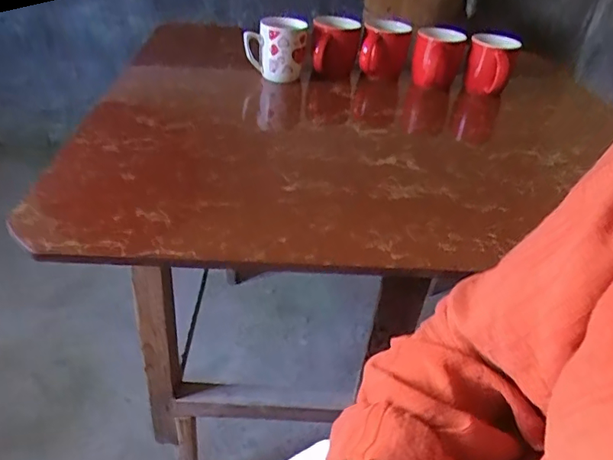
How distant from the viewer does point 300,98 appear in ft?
2.817

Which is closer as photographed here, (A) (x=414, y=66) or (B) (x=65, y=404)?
(A) (x=414, y=66)

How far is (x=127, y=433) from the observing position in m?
0.952

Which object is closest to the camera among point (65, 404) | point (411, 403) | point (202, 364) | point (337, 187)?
point (411, 403)

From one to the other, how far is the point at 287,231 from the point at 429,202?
174 mm

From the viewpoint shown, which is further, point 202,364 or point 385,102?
point 202,364

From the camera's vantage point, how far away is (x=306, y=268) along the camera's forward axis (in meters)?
0.445

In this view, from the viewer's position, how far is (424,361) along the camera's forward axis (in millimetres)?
331

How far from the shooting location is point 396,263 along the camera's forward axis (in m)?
0.455

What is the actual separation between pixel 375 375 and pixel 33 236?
31.0 cm

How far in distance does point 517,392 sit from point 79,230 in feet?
1.260

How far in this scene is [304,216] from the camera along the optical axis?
0.502 m

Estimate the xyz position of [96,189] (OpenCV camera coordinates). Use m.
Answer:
(-0.213, -0.041, 0.516)

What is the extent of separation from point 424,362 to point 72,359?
0.963 m

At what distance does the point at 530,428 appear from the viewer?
1.028 feet

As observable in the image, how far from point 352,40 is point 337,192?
42.5 cm

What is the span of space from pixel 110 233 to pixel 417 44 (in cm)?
61.9

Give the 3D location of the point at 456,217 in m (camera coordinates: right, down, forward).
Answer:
(0.156, -0.013, 0.533)

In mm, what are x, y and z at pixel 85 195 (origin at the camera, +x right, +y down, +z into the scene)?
(-221, -34, 506)

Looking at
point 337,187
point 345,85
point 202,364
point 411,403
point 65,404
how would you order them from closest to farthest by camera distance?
point 411,403
point 337,187
point 345,85
point 65,404
point 202,364

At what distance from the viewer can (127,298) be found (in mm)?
1162

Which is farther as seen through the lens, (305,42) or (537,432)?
(305,42)

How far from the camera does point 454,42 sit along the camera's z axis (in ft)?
2.628
